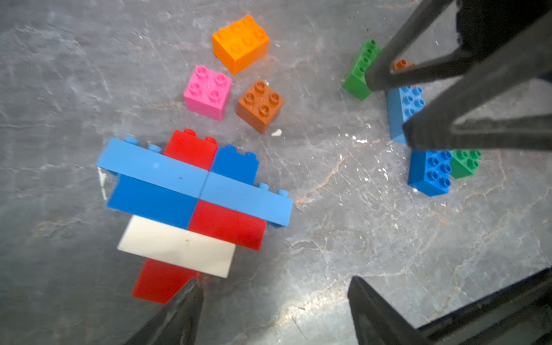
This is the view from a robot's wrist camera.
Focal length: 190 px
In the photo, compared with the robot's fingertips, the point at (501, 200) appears higher.
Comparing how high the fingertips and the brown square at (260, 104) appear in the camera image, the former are lower.
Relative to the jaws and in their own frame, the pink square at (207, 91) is 5.6 cm left, 7.3 cm up and 11.3 cm forward.
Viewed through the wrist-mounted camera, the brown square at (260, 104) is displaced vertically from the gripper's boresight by 6.3 cm up.
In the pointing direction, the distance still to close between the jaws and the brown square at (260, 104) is 12.0 cm.
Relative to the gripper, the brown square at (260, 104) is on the left.
